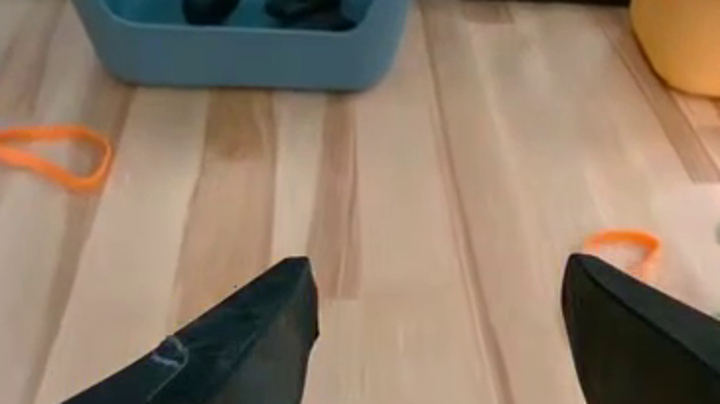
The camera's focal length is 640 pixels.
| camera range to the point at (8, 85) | 15.3 inches |
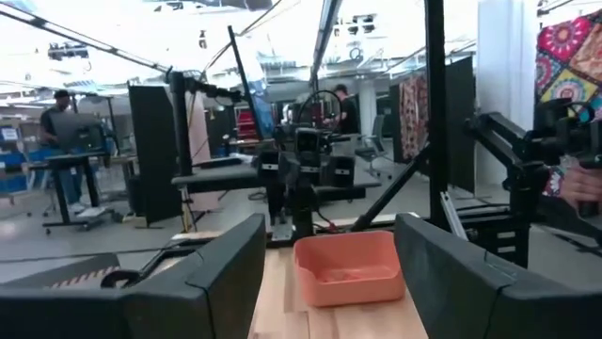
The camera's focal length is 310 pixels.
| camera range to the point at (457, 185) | 147.5 inches |
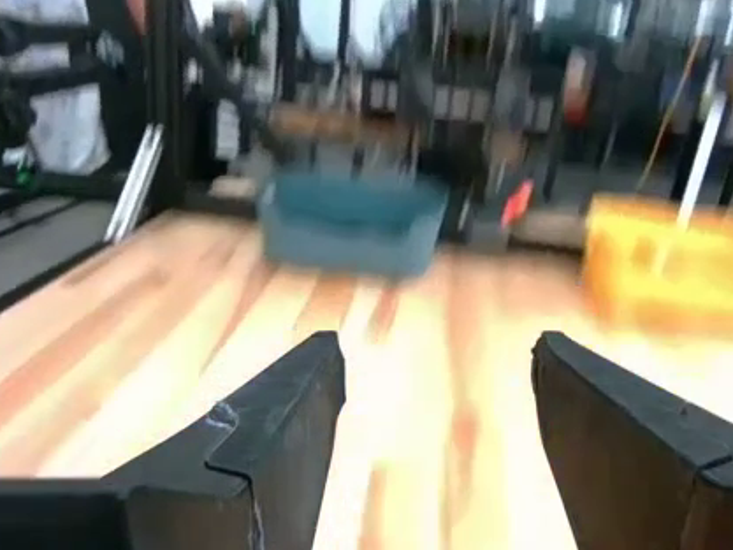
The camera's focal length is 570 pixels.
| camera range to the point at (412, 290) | 23.8 inches |
